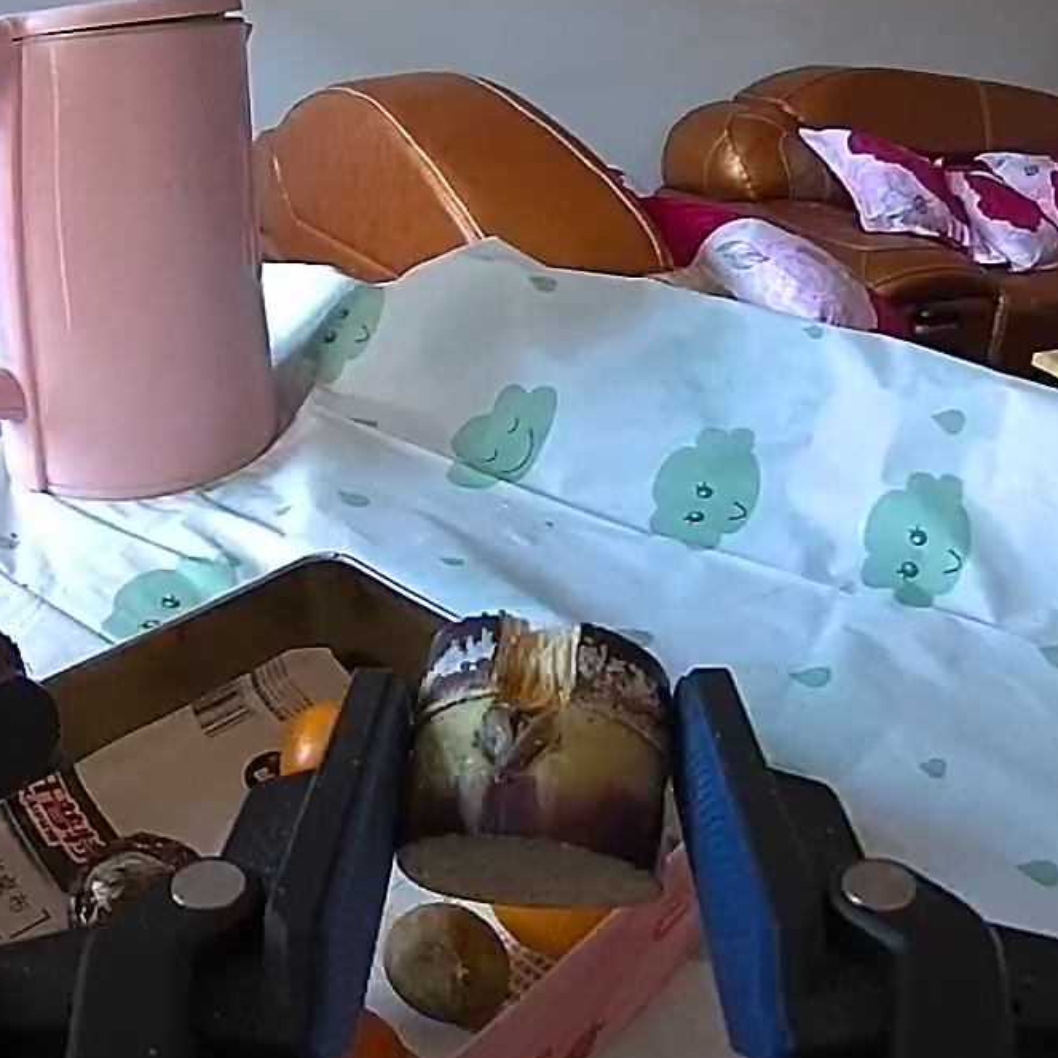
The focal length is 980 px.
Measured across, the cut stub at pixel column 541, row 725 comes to 2.9 centimetres.
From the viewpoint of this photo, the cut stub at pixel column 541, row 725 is 10.6 centimetres away.
